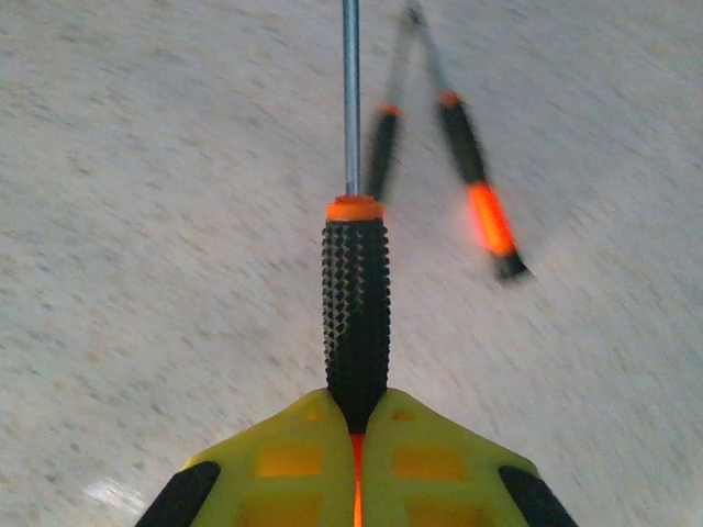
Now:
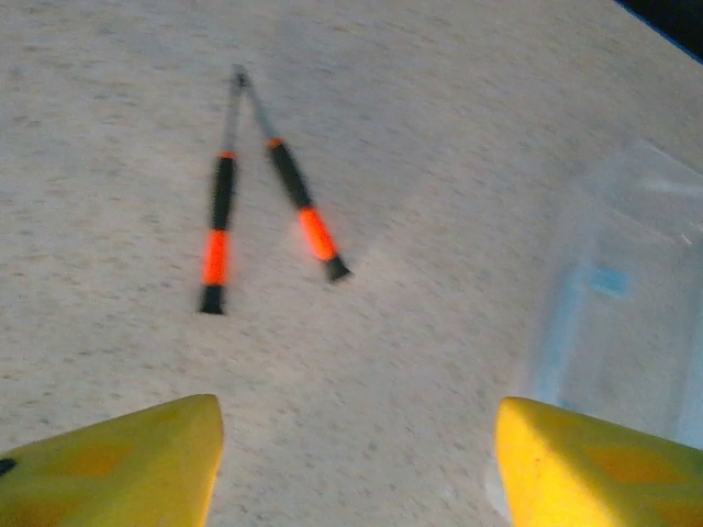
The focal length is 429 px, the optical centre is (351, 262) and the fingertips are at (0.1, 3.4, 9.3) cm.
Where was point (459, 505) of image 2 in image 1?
out of view
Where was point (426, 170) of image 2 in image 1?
[631, 148]
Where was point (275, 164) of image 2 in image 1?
[443, 125]
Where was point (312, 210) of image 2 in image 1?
[487, 188]
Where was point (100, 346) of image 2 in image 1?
[222, 328]
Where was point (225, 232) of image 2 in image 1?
[379, 205]
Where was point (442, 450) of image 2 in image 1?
[619, 518]
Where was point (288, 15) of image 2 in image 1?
out of view
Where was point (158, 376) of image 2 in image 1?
[285, 372]
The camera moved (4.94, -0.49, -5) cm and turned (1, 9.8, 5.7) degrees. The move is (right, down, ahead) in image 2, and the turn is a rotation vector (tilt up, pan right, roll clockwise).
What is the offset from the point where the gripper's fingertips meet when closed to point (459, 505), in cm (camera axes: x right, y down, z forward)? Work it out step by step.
In image 1: out of view, so can't triangulate
Estimated depth ~ 28.8 cm
Right of the camera ~ 7.4 cm
Down from the camera ~ 16.5 cm
From the fingertips = (right, down, depth) - fingertips = (7.4, 16.5, 28.8) - (0.1, 3.4, 9.3) = (7.3, 13.1, 19.5) cm
Would closing now pinch that exact spot? no
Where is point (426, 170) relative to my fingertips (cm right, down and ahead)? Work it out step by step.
In image 1: (631, 148)
Lens distortion: small
Without the rotation = (631, 148) rotated by (-1, -9.8, -5.7) degrees = (524, 144)
Disparity in x = 524 - 426 = 98 px
Pixels from centre = 524 - 351 = 173 px
Depth = (focal length * move right - pixels from centre * move ahead) / disparity = (429 * 4.94 - 173 * (-5)) / 98 = (2119.26 - (-865)) / 98 = 2984.26 / 98 = 30.5 cm
Right of the camera = (x - centre x) * depth / focal length = (426 - 351) * 30.5 / 429 = 5.3 cm
Down from the camera = (y - centre y) * depth / focal length = (170 - 262) * 30.5 / 429 = -6.5 cm
From the fingertips = (right, down, depth) - fingertips = (5.3, -6.5, 30.5) - (0.1, 3.4, 9.3) = (5.2, -9.9, 21.2) cm
Would closing now pinch that exact spot? no
